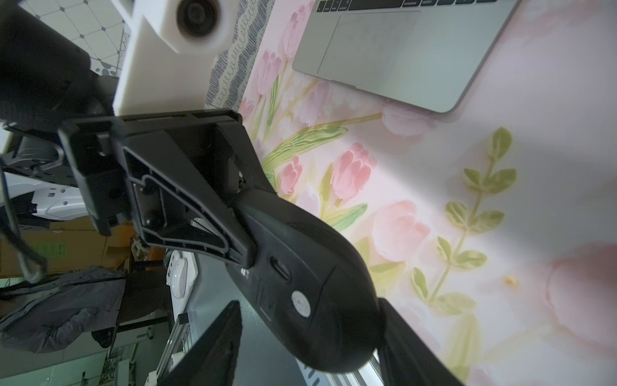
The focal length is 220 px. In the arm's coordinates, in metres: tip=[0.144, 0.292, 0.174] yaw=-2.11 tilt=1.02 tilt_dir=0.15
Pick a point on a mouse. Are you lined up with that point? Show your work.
Mouse: at (299, 268)
Spot straight below the gripper: (307, 311)
Error right in the picture ≈ 0.009 m, after correcting for the viewing angle (in raw pixels, the point is left of the landing spot)
Error up in the picture ≈ 0.018 m
Picture right, in the arm's axes = (cos(yaw), sin(yaw)) = (cos(-2.11), sin(-2.11)) = (-0.513, -0.858)
Picture up, in the arm's axes = (-sin(yaw), cos(yaw)) = (0.858, -0.513)
Move = error right × picture right + error up × picture up = 0.009 × (-0.513, -0.858) + 0.018 × (0.858, -0.513) = (0.011, -0.017) m
New position = tip + move = (0.144, 0.292) + (0.011, -0.017) = (0.155, 0.275) m
Distance to move = √(0.011² + (-0.017)²) = 0.02025 m
Lined up (within 0.02 m)? 0.02025 ≥ 0.02, so no
